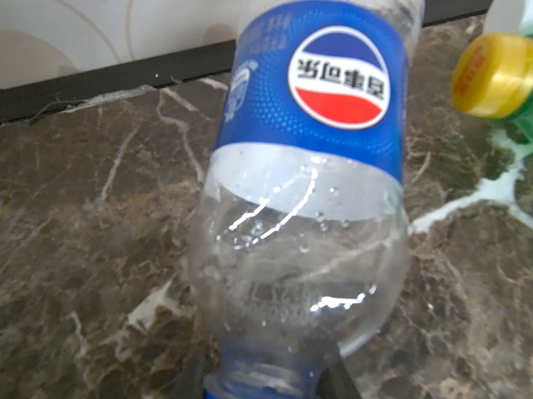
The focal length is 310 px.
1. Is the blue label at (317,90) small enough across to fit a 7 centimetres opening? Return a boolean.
true
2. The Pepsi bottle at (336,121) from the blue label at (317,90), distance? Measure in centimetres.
0.9
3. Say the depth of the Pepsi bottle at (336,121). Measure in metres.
0.075
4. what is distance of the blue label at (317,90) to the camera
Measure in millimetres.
77
